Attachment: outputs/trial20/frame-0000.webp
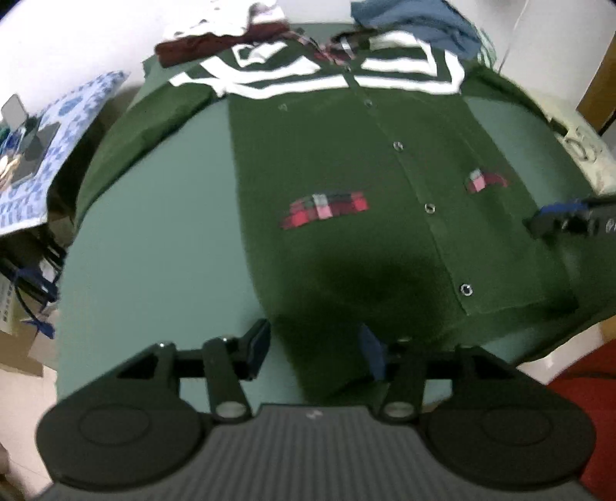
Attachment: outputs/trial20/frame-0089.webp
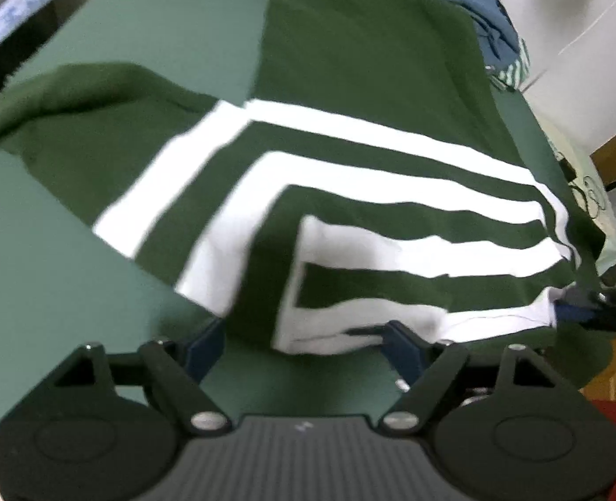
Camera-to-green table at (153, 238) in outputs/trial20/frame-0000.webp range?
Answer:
8.6 inches
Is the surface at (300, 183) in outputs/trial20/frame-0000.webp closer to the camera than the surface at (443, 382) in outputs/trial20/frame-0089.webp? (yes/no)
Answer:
no
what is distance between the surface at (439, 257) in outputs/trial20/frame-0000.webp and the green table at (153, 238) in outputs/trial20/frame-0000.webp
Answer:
9.4 inches
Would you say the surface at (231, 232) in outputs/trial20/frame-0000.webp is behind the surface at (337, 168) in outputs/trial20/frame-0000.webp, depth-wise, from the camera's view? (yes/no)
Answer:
no
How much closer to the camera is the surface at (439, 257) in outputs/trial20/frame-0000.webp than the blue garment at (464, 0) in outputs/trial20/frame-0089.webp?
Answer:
7.7 inches
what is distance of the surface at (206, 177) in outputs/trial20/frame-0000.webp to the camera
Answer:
10.0 inches
